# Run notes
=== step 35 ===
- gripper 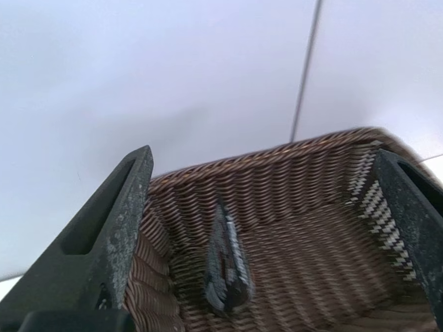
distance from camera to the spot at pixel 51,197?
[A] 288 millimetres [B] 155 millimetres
A
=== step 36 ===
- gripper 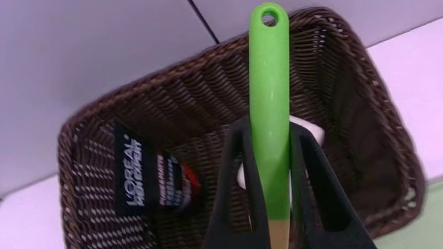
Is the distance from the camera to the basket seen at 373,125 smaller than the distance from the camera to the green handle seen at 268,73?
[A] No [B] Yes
A
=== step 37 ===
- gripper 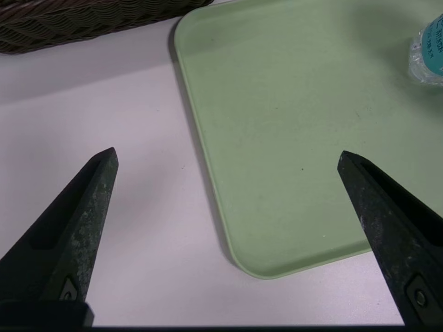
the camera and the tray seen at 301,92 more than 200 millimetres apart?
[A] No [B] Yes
B
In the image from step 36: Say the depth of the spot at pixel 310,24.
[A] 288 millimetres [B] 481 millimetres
A
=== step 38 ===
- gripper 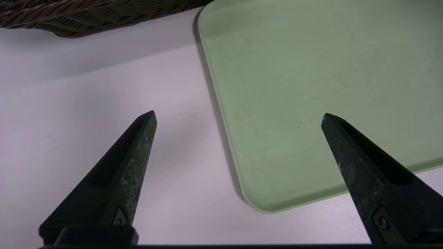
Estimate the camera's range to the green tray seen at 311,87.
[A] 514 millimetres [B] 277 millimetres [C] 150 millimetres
B
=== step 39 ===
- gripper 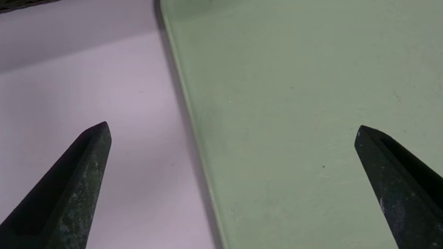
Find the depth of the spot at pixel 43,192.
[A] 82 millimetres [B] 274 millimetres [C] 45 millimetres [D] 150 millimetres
A
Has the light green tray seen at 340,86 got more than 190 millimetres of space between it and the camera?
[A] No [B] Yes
B
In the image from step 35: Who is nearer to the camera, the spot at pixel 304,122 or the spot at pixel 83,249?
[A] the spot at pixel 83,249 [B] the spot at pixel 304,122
A
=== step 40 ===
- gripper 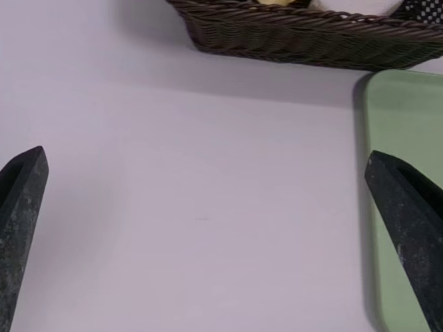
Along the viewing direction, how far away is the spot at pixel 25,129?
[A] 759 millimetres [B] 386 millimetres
B
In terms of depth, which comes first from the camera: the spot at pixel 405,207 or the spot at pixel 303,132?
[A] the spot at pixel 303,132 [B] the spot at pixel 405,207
B
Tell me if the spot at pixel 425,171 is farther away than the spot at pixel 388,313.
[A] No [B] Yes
B
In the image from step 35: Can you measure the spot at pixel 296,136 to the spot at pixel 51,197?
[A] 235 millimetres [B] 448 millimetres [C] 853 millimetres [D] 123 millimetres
A
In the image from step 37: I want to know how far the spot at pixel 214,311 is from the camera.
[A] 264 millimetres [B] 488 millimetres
A
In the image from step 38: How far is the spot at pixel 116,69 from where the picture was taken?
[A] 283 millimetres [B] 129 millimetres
A
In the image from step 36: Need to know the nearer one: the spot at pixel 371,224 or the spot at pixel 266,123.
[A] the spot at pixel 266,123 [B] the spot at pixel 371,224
A
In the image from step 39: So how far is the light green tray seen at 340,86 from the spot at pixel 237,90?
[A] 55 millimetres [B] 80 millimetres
B
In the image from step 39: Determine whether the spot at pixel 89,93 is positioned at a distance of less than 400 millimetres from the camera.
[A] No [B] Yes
B
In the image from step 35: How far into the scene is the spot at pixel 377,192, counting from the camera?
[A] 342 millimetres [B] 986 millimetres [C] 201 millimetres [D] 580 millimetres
A
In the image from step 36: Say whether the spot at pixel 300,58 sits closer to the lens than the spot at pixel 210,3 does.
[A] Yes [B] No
B
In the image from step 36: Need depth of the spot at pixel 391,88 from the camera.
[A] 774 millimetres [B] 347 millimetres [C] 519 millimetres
B
